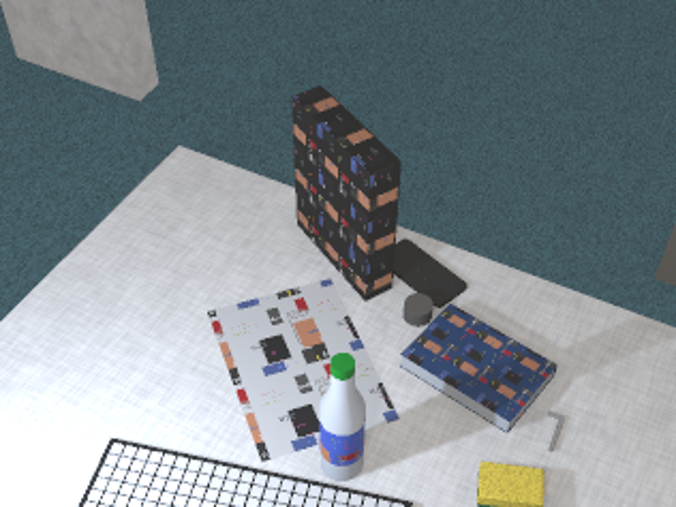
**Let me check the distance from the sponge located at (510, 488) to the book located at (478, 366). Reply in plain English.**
About 0.21 meters, straight-line.

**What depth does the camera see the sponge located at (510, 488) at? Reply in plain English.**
About 1.22 meters from the camera.

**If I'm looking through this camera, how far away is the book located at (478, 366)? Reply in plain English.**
Estimated at 1.36 meters.

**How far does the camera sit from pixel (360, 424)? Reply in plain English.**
Maybe 1.18 meters.

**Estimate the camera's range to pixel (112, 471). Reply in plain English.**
1.25 meters.

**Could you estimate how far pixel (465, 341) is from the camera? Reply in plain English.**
It's 1.39 meters away.

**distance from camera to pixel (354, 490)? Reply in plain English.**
Roughly 1.23 meters.

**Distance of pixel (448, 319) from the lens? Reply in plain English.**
The camera is 1.42 meters from pixel (448, 319).

